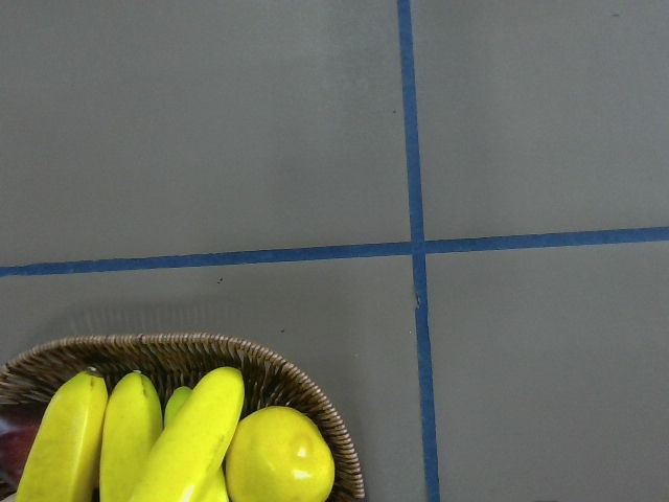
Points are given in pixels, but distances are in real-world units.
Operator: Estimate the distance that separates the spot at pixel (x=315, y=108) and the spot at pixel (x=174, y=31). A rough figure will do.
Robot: 139 mm
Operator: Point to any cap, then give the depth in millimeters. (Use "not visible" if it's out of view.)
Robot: not visible
